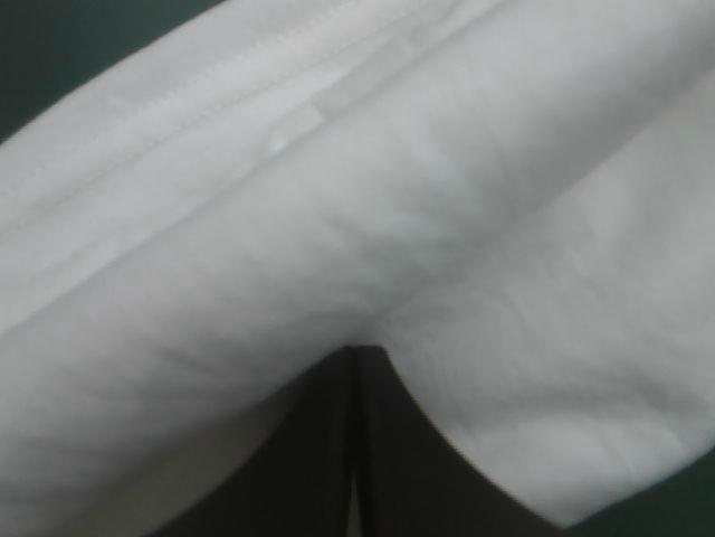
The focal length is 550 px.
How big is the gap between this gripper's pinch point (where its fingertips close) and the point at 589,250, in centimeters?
5.8

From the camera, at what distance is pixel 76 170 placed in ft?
0.403

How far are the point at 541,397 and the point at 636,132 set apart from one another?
6.1 centimetres

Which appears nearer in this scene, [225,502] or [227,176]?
[225,502]

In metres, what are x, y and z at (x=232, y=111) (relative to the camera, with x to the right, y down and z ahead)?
(-0.026, -0.028, 0.121)

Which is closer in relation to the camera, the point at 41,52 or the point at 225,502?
the point at 225,502

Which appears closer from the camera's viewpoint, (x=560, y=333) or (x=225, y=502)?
(x=225, y=502)

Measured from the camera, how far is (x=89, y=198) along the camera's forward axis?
0.397 ft

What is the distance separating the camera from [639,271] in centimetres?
11.8

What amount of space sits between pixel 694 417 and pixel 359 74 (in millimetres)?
100

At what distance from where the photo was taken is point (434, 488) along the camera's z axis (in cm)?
6.8

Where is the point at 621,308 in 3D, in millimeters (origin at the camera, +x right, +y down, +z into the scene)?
(57, 14, 117)

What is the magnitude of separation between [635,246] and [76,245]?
0.120 m

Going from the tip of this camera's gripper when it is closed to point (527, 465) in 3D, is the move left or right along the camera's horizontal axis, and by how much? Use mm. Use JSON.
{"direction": "right", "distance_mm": 35}

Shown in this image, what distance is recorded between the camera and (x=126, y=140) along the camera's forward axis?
0.123 meters

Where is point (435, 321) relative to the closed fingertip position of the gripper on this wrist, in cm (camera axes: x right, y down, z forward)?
(1.6, -1.4, 0.1)

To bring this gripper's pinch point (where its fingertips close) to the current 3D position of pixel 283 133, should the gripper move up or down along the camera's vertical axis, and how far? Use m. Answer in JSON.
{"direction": "up", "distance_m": 0.055}

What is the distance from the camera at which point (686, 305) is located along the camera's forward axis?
0.115 metres

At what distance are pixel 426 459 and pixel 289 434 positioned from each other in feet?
0.067

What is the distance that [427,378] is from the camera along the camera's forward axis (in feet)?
0.391

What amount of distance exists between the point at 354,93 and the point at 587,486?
0.096 meters

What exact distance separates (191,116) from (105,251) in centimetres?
3.5

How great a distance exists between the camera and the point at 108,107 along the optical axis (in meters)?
0.124

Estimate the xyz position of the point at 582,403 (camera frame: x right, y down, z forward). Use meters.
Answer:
(0.048, 0.034, 0.117)

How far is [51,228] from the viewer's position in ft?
0.397
